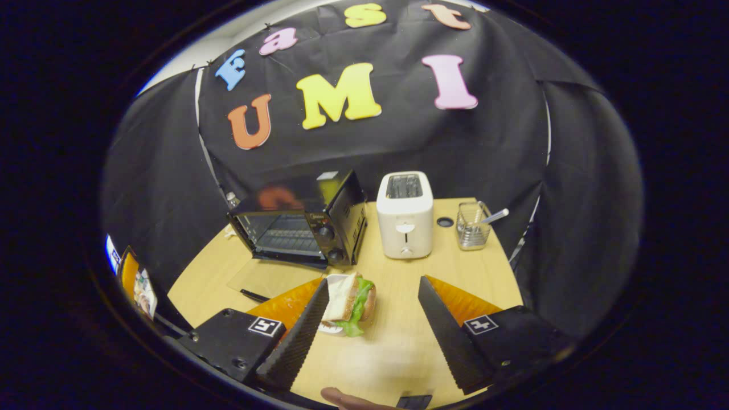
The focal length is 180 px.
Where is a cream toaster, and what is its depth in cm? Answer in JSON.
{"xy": [408, 206], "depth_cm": 38.1}
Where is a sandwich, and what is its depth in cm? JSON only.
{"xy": [353, 292], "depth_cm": 24.8}
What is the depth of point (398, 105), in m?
0.591
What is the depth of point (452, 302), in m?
0.091
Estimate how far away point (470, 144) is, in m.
0.597
